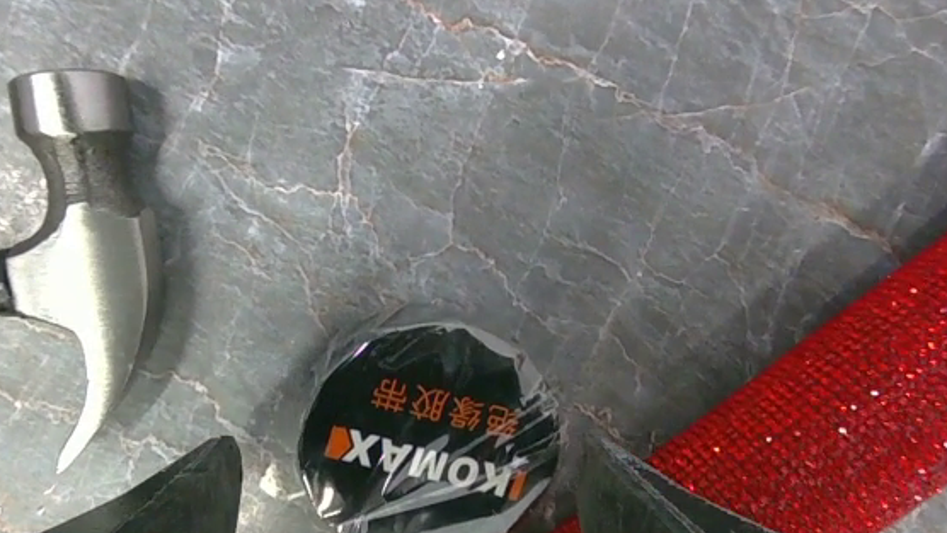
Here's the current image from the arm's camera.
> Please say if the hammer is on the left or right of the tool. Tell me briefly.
Pretty sure it's left.
